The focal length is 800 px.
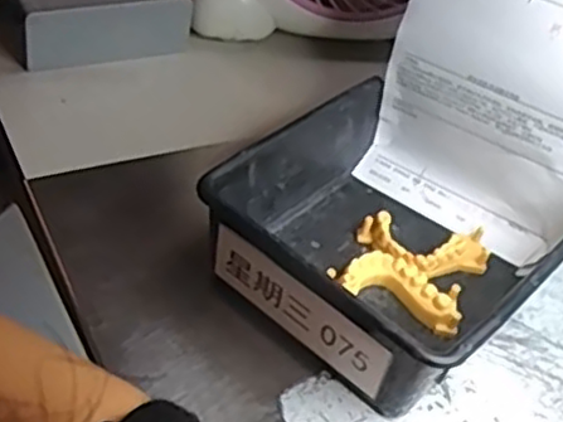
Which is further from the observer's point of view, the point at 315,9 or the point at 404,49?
the point at 315,9

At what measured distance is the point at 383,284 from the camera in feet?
1.536

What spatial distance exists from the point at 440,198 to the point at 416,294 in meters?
0.099

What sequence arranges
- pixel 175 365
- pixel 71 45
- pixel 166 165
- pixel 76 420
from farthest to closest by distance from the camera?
pixel 71 45 > pixel 166 165 > pixel 175 365 > pixel 76 420

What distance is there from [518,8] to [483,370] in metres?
0.203

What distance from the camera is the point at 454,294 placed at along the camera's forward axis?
46.4 cm

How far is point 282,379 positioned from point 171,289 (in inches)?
3.42

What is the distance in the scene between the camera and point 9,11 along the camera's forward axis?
57.0 cm

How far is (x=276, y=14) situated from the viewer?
65.2cm

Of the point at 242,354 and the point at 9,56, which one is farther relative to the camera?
the point at 9,56

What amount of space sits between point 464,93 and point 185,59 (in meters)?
0.234

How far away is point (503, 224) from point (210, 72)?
0.255 metres

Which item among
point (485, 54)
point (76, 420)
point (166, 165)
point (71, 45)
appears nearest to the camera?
point (76, 420)

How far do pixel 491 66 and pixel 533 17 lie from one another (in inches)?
1.40

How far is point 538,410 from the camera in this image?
0.435m

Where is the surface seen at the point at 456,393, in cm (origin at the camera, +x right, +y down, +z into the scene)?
(9.2, 9.6, 43.1)

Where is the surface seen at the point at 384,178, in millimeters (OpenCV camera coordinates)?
(69, -22, 549)

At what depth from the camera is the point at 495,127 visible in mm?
491

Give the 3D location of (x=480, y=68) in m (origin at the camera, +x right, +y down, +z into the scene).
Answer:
(0.117, -0.084, 0.481)

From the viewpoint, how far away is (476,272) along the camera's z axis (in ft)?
1.640

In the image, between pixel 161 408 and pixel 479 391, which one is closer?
pixel 161 408

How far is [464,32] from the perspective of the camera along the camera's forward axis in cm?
48.1

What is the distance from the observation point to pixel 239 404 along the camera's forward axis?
0.401 meters
